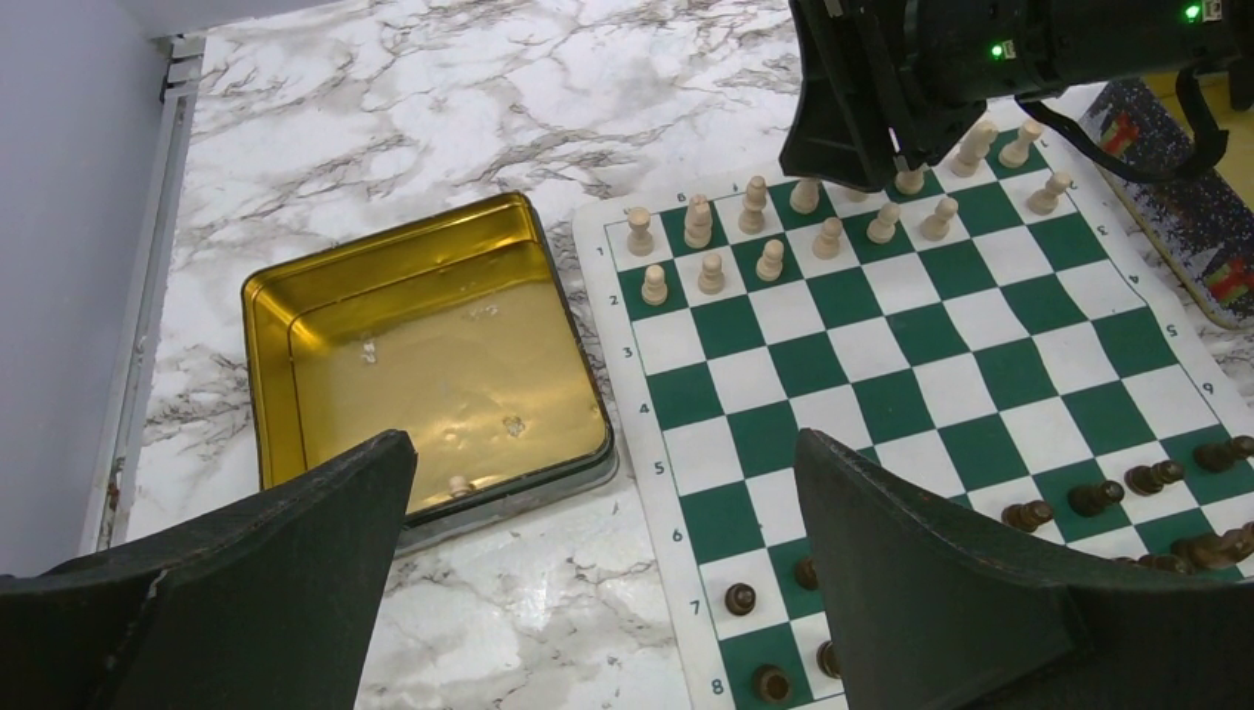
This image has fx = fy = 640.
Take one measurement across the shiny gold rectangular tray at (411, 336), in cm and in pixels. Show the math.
Actual size ≈ 17.8 cm
Edges: (257, 433), (575, 333)
Size in pixels = sqrt((575 - 257)^2 + (433 - 333)^2) = 333 px
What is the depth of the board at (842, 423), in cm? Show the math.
Actual size ≈ 33.1 cm
Edges: (637, 476), (1193, 334)
Size in pixels = sqrt((1193 - 637)^2 + (476 - 334)^2) = 574 px
Depth = focal length * actual size / size in pixels = 640 * 33.1 / 574 = 36.9 cm
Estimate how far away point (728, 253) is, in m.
0.409
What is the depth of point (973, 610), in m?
0.073
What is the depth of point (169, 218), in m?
0.466
